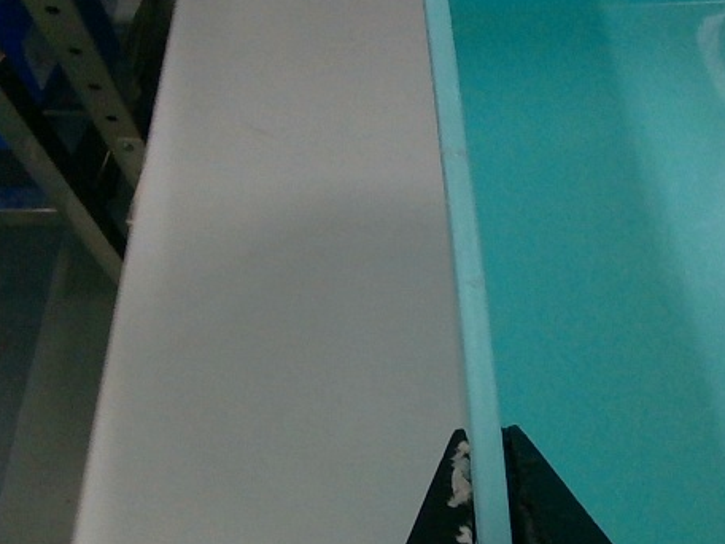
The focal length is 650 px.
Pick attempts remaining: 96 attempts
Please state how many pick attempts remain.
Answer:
There are 96 attempts remaining.
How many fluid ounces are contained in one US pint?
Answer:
One US pint contains 16 US fluid ounces.
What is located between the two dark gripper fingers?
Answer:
The rim of the teal container.
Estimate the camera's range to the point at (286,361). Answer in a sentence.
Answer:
Along the camera's viewing axis, the point at (286,361) is 26.7 cm out.
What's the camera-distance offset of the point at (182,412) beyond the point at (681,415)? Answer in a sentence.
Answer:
In this image, the point at (182,412) is behind the point at (681,415) by roughly 12.9 cm.
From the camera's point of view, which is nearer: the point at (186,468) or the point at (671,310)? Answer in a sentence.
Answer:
From the camera's viewpoint, the closer of the point at (186,468) and the point at (671,310) is the point at (671,310).
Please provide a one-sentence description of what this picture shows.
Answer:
A dark two-fingered gripper is positioned around the rim of a teal container beside a plain white surface, with metal shelving visible in the background.
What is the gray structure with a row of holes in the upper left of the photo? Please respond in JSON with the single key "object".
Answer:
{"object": "metal shelving frame"}
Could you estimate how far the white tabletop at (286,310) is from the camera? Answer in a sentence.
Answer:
Measured from the camera, the white tabletop at (286,310) is 27.8 cm away.
